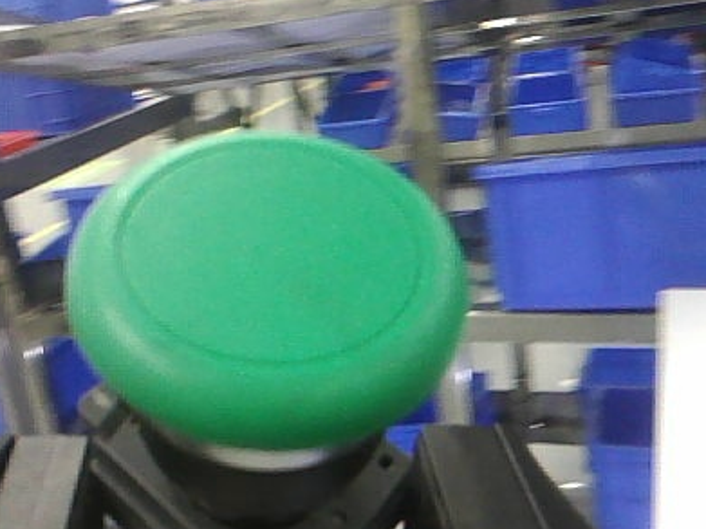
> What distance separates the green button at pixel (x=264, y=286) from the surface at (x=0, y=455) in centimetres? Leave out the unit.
4.0
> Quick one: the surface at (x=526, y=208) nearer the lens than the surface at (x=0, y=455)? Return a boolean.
False
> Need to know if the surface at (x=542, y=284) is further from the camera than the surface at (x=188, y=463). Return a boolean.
True
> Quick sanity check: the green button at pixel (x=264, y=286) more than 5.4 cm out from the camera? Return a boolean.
True
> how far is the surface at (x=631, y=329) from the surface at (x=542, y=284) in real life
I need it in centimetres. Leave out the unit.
10.7
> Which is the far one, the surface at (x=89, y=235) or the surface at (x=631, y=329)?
surface at (x=631, y=329)
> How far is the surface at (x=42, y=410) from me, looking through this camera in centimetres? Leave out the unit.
137.8
